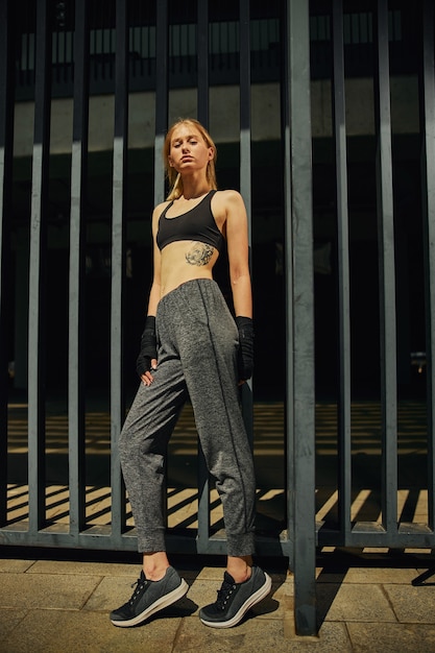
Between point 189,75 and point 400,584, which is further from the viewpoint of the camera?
point 189,75

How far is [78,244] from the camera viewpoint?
2.59 metres

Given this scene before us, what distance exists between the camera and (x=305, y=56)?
2.11 metres

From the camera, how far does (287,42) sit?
2.34 meters

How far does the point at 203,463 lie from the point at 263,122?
6.81 m

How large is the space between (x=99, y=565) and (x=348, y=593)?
3.95 ft

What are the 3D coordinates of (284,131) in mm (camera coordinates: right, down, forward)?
(324, -944, 2582)

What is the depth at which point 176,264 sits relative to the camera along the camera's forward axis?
7.42 feet

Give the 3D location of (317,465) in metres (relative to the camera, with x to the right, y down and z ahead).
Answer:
(0.93, 1.29, 4.94)

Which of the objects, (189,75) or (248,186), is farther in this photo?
(189,75)

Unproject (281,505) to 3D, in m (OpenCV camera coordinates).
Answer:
(0.42, 1.18, 3.53)

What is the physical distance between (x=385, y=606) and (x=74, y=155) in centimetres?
247

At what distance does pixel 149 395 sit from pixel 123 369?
14.8 inches

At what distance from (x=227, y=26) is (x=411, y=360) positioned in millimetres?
9111

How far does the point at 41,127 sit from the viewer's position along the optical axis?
2625 mm

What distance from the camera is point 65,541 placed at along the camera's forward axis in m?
2.57

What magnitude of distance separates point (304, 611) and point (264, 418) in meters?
6.31

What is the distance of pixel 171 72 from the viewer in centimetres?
873

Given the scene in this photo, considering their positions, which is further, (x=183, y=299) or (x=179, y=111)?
(x=179, y=111)

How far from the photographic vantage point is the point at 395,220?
1312 cm

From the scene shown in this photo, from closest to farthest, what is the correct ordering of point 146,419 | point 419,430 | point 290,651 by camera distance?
point 290,651, point 146,419, point 419,430

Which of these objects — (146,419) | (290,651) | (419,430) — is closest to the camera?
(290,651)

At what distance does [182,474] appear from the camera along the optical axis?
457 centimetres
